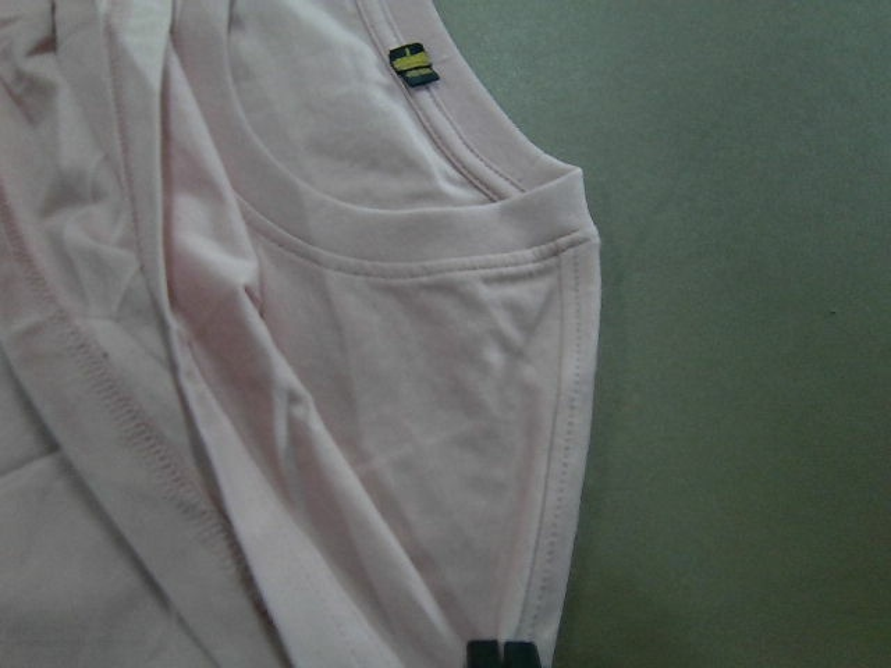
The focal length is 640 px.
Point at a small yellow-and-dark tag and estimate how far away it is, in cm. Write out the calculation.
Pixel: (409, 59)
Endpoints: (397, 73), (429, 57)
Size in pixels = √((429 - 397)² + (73 - 57)²) = 36 px
Physical size ≈ 1.2 cm
Distance from the camera = focal length × physical size / size in pixels = 640 × 1.2 / 36 = 21.3 cm
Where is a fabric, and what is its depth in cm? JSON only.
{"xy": [301, 277], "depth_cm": 19.1}
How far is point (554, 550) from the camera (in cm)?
16.6
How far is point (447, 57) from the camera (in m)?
0.213
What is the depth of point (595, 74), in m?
0.211
